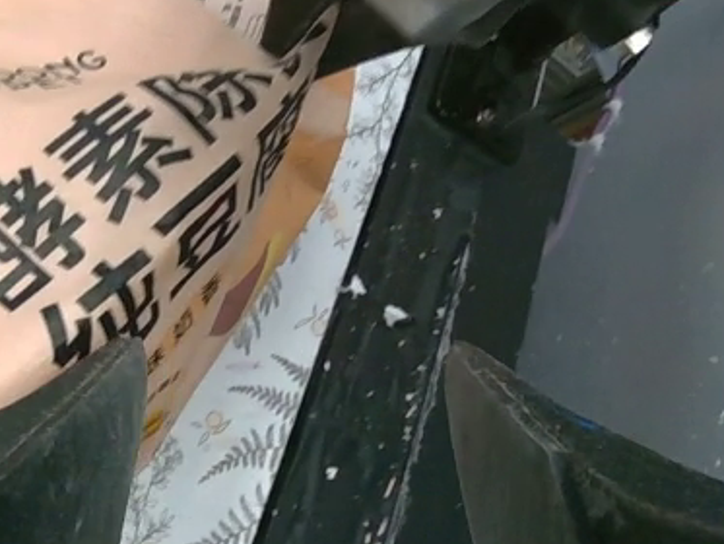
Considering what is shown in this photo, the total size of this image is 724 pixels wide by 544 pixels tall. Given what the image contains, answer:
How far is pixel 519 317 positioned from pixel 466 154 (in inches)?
4.10

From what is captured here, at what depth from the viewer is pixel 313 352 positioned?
0.380 metres

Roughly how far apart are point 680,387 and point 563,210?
0.146m

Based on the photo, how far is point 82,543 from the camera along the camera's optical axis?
0.351 ft

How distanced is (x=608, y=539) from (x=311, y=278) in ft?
1.043

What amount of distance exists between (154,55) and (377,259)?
0.233m

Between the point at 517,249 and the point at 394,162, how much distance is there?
0.097 m

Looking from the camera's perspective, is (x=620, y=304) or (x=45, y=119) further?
(x=620, y=304)

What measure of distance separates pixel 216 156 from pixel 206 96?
0.057 ft

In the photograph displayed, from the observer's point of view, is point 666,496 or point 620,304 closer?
point 666,496

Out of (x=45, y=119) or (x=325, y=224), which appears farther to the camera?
(x=325, y=224)

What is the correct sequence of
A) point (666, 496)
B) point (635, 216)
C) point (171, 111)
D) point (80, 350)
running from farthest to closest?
1. point (635, 216)
2. point (171, 111)
3. point (80, 350)
4. point (666, 496)

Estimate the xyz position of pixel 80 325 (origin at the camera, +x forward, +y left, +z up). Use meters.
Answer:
(0.138, 0.052, -0.010)

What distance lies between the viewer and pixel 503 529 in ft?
0.375

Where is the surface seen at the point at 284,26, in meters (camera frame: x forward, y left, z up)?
(0.203, 0.021, 0.066)

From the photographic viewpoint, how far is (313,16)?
195 millimetres

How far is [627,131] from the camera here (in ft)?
1.856

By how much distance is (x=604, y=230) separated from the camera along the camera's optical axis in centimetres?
52.6

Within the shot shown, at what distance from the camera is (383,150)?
1.430ft

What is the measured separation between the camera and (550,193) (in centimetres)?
50.5

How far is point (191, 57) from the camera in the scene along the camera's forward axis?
207mm

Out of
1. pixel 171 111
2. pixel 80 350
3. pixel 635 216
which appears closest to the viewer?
pixel 80 350

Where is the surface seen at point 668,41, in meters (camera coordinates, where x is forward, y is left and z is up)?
(0.624, -0.244, 0.184)
